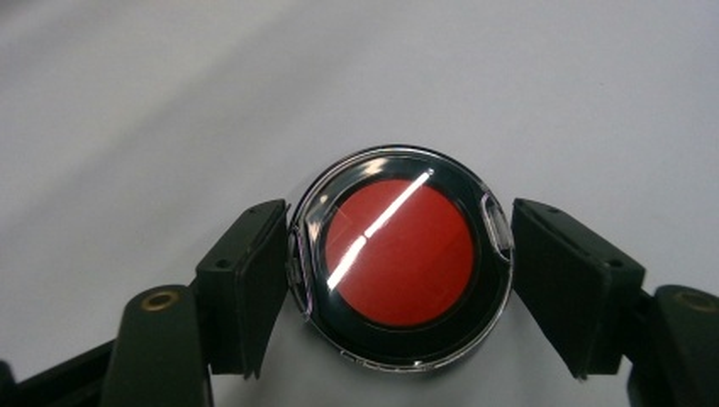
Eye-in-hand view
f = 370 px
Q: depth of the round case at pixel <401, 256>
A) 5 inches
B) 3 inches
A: B
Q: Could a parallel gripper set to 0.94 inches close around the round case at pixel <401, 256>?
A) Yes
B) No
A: B
